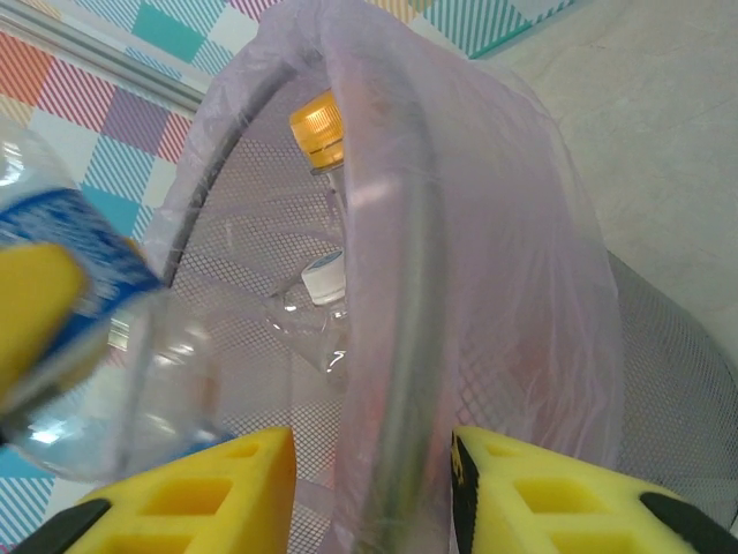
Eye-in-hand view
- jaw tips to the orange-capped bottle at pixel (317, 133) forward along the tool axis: 7.0cm
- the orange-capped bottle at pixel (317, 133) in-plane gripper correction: 1.5cm left, then 5.2cm up
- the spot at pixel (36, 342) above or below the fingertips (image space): above
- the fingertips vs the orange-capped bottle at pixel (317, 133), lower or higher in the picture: lower
